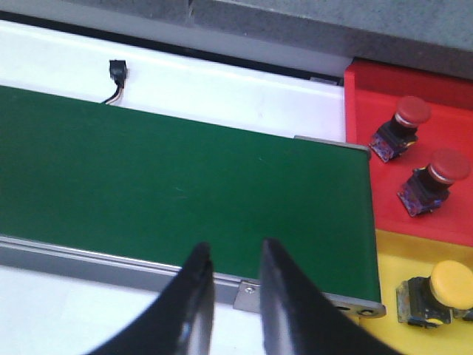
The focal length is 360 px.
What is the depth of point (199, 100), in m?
0.476
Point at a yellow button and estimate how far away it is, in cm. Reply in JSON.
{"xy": [451, 277], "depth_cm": 28.9}
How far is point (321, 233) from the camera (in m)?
0.307
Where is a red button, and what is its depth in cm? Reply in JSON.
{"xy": [412, 109], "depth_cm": 39.6}
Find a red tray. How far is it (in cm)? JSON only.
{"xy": [375, 85], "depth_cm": 50.6}
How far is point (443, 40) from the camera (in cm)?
44.2
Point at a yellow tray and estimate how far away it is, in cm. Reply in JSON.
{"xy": [406, 257], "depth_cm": 37.5}
